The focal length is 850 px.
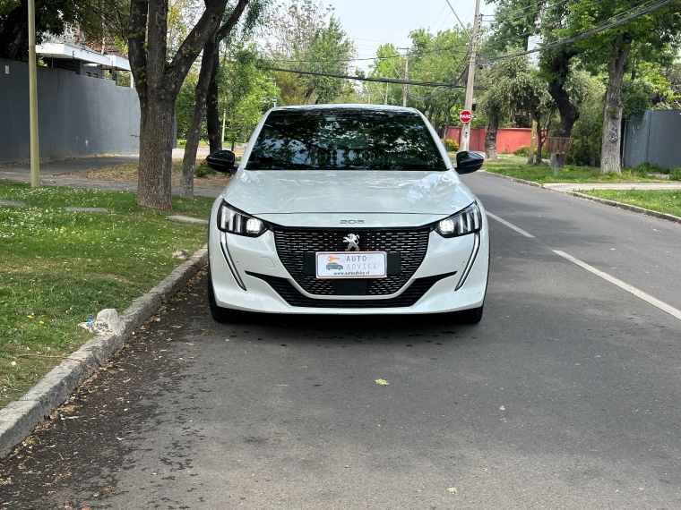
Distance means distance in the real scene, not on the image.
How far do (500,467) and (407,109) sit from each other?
4677mm

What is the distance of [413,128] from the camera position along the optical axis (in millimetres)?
7348

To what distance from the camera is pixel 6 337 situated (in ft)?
16.9

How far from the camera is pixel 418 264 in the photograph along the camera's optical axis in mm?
5555

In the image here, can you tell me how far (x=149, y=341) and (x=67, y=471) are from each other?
222 centimetres

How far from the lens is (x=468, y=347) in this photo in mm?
5707

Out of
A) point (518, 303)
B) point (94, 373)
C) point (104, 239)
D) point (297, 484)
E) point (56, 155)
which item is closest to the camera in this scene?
point (297, 484)

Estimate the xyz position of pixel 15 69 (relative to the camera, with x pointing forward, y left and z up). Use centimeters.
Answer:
(2278, 870, 498)

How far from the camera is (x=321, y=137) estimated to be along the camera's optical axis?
7.11 metres

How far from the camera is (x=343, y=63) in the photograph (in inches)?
2923

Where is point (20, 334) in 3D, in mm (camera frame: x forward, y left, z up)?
(5242, 1973, -489)

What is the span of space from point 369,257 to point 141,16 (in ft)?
28.8

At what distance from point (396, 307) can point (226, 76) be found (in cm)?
2160

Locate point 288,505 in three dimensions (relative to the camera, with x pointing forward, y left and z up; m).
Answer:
(3.28, 0.20, -0.97)

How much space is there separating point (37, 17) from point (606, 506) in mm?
23181

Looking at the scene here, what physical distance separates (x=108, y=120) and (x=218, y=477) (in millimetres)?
30409

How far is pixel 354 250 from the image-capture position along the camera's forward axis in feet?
18.0

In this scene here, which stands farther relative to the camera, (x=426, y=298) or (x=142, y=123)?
(x=142, y=123)

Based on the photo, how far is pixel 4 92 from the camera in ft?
72.7

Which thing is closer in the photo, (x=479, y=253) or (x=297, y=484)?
(x=297, y=484)

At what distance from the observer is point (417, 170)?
6691mm

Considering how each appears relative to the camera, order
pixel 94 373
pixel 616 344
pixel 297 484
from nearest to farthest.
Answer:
pixel 297 484
pixel 94 373
pixel 616 344

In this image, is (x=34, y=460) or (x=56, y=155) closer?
(x=34, y=460)
